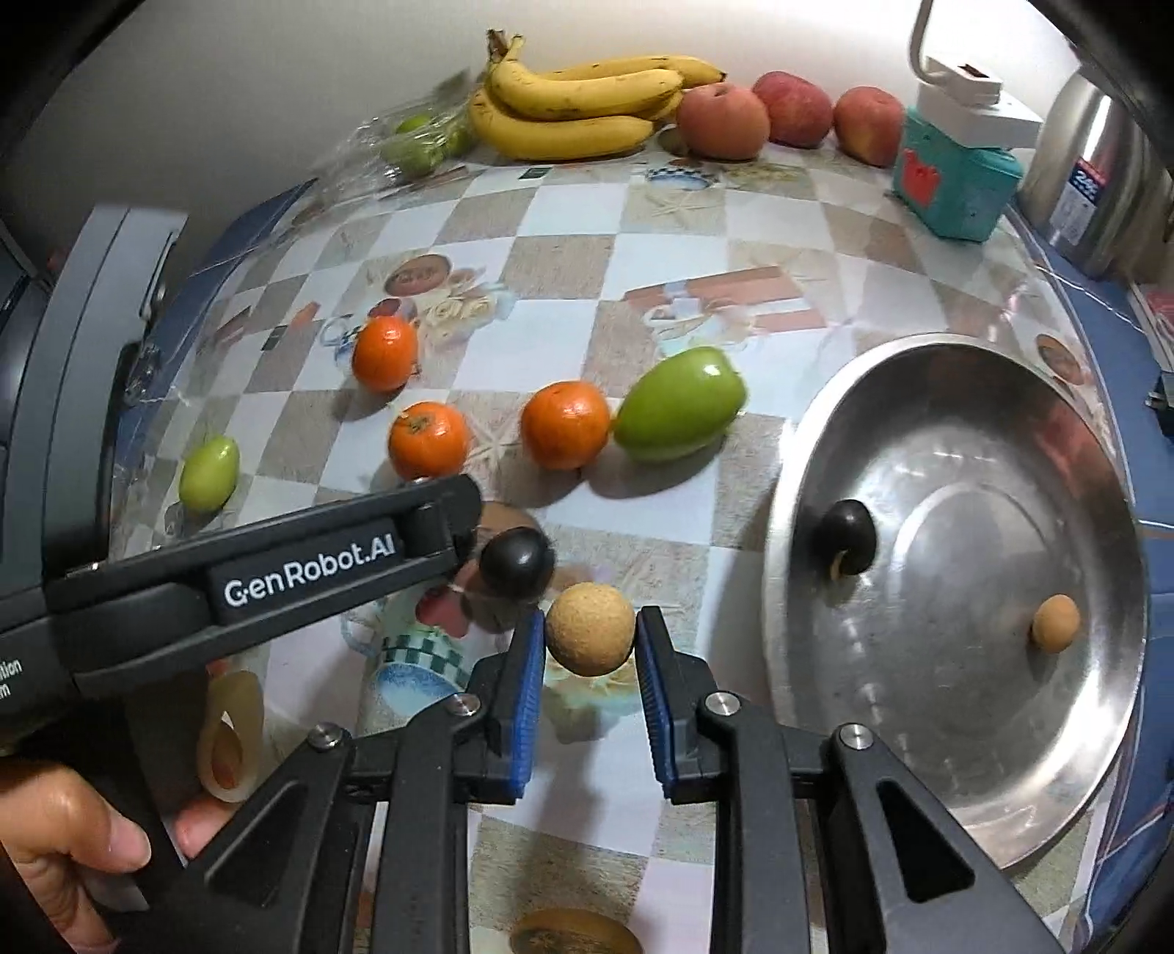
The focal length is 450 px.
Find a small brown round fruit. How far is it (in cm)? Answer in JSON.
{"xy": [588, 621], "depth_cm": 11.7}
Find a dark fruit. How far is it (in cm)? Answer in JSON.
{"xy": [515, 564], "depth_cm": 16.0}
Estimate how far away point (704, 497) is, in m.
0.177
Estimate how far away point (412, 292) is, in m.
0.257
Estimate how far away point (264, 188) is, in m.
0.441
